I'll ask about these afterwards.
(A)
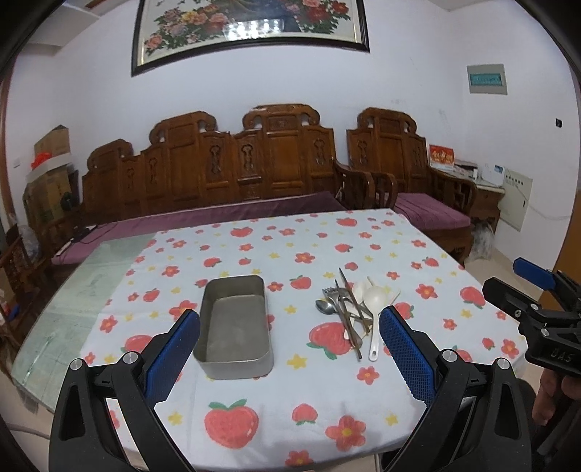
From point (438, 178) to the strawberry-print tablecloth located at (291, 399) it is 68 inches.
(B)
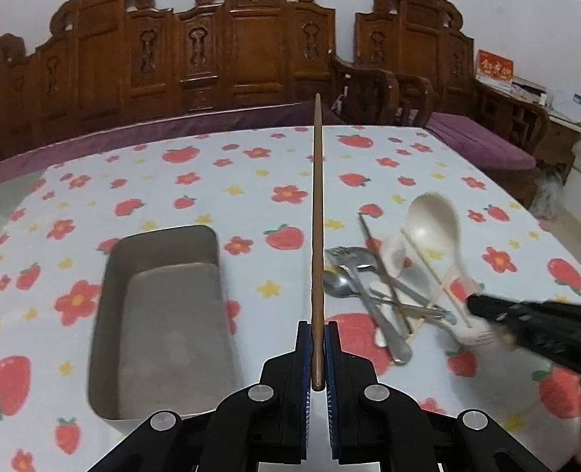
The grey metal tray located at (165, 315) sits 12 inches from the camera.
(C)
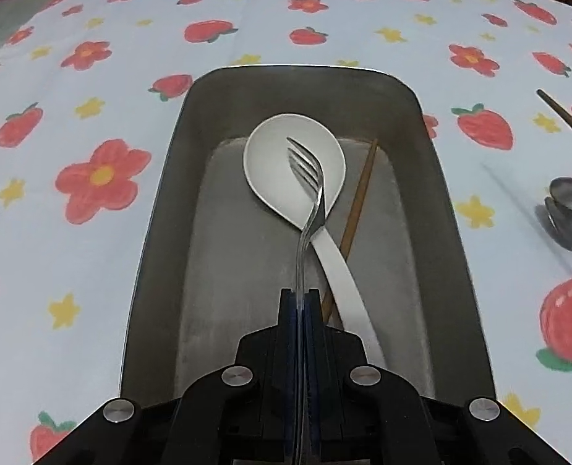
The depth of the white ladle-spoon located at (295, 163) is 8 inches.
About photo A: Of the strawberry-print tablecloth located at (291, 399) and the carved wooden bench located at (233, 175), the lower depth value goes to the strawberry-print tablecloth.
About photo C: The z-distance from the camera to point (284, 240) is 8 inches.
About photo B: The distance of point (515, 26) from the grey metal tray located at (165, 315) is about 87 inches.
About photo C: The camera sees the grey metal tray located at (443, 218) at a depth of 6 inches.
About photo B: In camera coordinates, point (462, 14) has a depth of 47 inches.
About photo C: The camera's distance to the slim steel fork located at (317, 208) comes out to 8 inches.
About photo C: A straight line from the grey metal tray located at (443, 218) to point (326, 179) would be 3 inches long.
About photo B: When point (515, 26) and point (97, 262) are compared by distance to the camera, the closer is point (97, 262).
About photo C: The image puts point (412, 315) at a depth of 7 inches.
